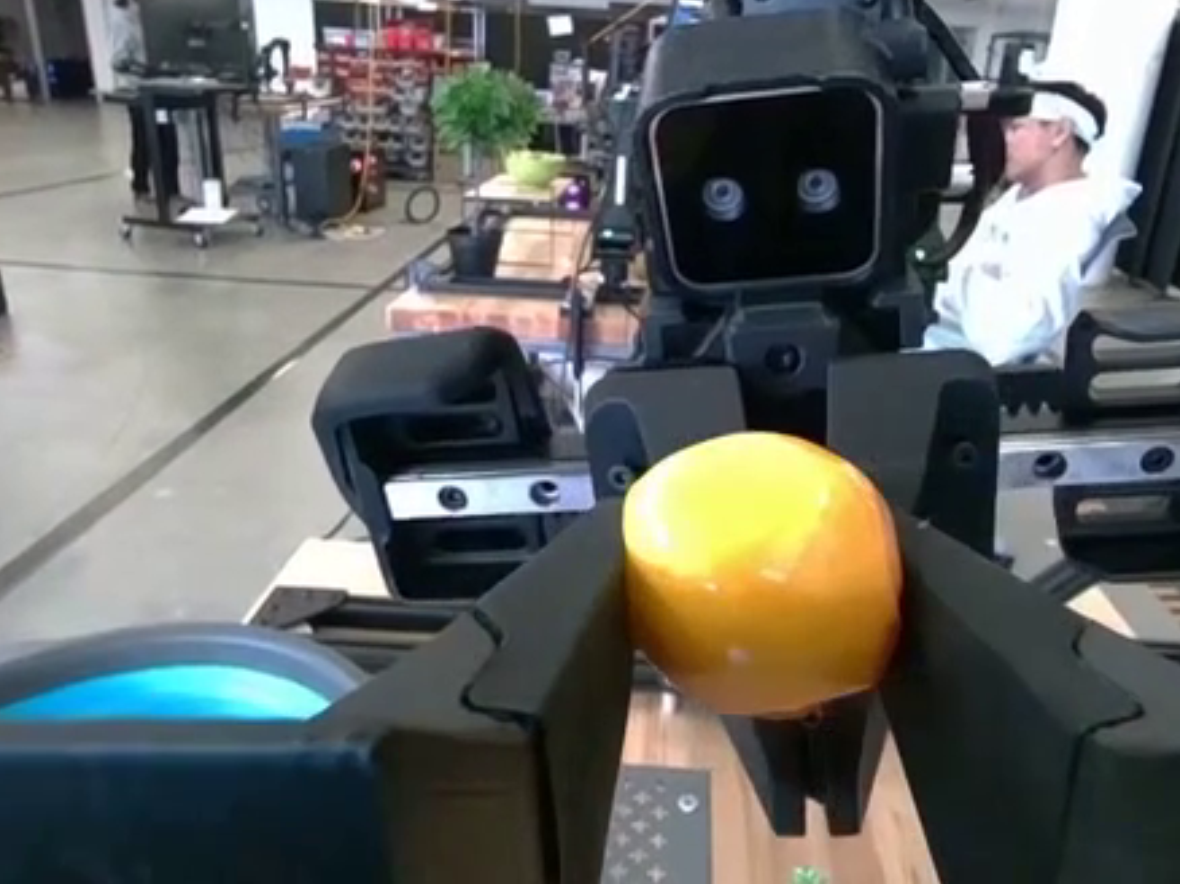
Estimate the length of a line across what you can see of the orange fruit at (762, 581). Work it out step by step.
Real span ≈ 2.9 cm
Edges: (762, 432), (762, 715)
Span in the image = 715 − 432 = 283 px
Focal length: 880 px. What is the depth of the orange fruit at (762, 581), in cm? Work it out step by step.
Depth = focal length × real span / span in the image = 880 × 2.9 / 283 = 9.0 cm
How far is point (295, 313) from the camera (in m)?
4.19
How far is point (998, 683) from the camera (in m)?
0.07
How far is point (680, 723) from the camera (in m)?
0.63
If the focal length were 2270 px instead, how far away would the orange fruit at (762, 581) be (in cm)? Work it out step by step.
Depth = focal length × real span / span in the image = 2270 × 2.9 / 283 = 23.3 cm
